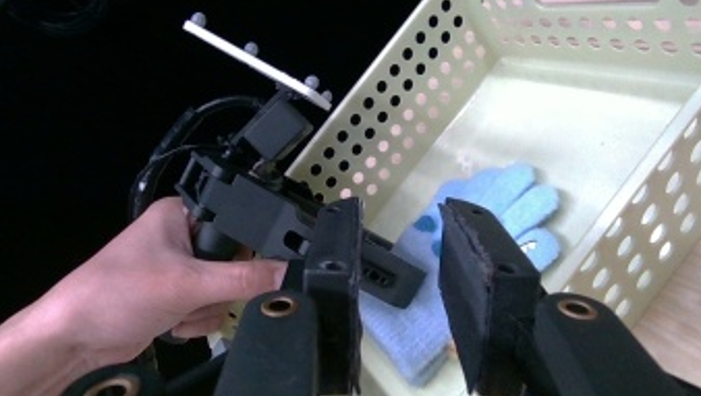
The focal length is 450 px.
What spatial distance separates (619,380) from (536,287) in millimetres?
21

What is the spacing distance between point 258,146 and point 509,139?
16.9 cm

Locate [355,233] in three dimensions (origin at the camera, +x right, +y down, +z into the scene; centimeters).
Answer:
(0.1, 0.7, 8.7)

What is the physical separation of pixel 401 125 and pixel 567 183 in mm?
124

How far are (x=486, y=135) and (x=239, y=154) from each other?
0.177 m

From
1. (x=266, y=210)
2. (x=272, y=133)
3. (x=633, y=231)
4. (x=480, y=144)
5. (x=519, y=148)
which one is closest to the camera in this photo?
(x=633, y=231)

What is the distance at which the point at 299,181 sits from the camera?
1.015 feet

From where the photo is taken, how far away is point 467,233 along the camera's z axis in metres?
0.089

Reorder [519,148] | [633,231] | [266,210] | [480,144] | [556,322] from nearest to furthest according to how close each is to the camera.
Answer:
[556,322], [633,231], [266,210], [519,148], [480,144]

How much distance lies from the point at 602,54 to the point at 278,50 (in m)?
0.722

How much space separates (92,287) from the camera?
0.228 meters

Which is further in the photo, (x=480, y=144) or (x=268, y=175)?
(x=480, y=144)

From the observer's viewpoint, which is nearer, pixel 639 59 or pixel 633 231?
pixel 633 231

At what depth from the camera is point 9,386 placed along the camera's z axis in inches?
8.68

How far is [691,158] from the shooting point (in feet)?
0.550

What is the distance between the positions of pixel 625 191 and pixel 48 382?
274 mm

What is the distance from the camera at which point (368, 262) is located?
23.9 centimetres

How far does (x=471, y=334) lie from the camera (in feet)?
0.265

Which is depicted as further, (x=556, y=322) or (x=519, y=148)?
(x=519, y=148)

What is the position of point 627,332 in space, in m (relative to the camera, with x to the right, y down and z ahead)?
(0.039, 0.019, 0.062)

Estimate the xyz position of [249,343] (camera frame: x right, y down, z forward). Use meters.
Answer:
(-0.014, 0.020, 0.062)

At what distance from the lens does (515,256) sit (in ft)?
0.255

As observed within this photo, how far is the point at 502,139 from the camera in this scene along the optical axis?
0.307m
